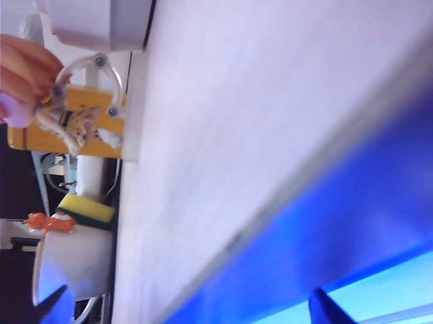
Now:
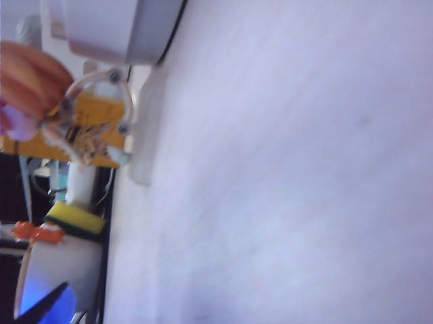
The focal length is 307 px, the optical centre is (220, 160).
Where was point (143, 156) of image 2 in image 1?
[132, 137]
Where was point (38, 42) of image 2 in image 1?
[41, 40]
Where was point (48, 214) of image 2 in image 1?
[59, 206]
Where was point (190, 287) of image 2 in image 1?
[156, 235]
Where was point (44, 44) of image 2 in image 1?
[45, 42]
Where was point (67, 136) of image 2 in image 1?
[60, 120]
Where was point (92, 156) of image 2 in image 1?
[84, 138]
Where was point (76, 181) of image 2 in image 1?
[84, 173]
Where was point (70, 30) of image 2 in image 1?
[57, 20]
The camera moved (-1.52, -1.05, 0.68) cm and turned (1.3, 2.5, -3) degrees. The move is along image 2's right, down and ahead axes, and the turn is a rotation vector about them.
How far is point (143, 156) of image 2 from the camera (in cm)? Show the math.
In image 1: (132, 137)
Lens distortion: small
Without the rotation = (132, 137) rotated by (-1.3, -2.5, 3) degrees = (119, 139)
Shift in x = 119 - 143 = -24 px
Pixels from centre = 119 - 220 = -101 px
Depth = (focal length × move right - pixels from centre × move ahead) / shift = (307 × (-1.52) - (-101) × 0.68) / (-24) = (-466.64 - (-68.68)) / (-24) = -397.96 / (-24) = 16.6 cm
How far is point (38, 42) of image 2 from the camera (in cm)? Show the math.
In image 1: (41, 40)
Lens distortion: small
Without the rotation = (41, 40) rotated by (-1.3, -2.5, 3) degrees = (31, 35)
Shift in x = 31 - 38 = -7 px, too small to triangulate
Depth by eye ≈ 44.5 cm
